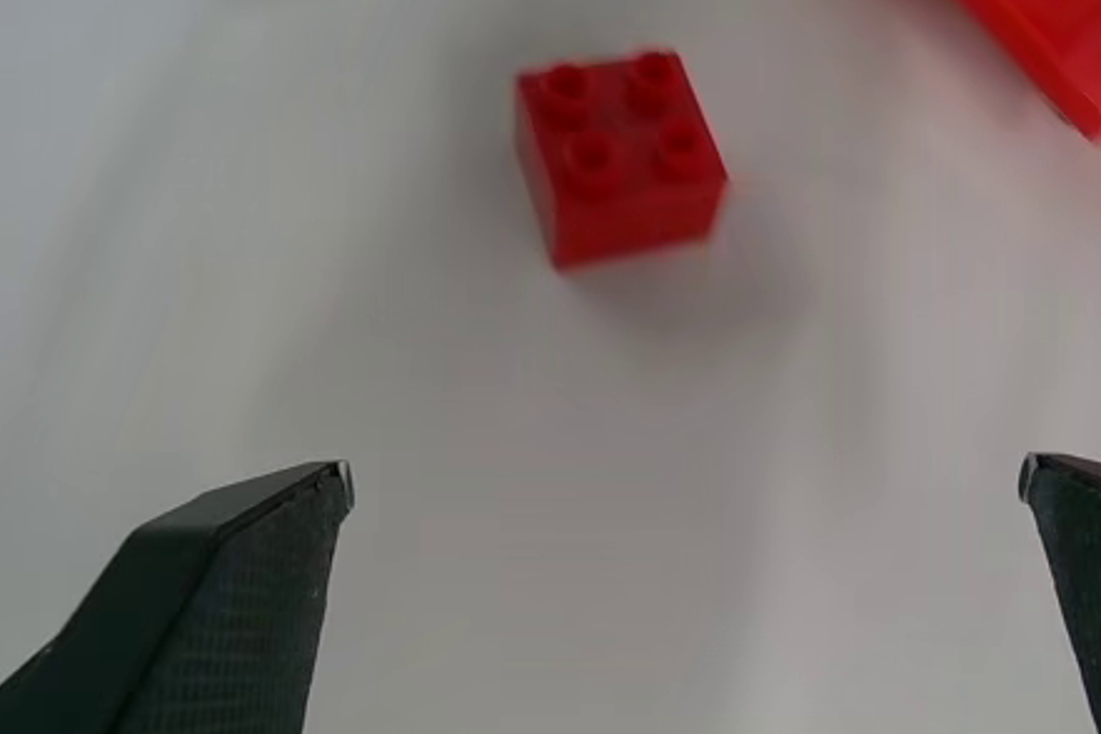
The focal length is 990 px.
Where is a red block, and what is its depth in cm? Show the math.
Position in the image: (617, 153)
Edge pixels: (600, 60), (642, 252)
Size in pixels = √((642 − 600)² + (252 − 60)²) = 197 px
True size ≈ 3.5 cm
Depth = focal length × true size / size in pixels = 990 × 3.5 / 197 = 17.6 cm
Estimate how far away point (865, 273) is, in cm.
19.1
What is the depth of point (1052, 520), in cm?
9.8
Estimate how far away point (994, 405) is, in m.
0.181
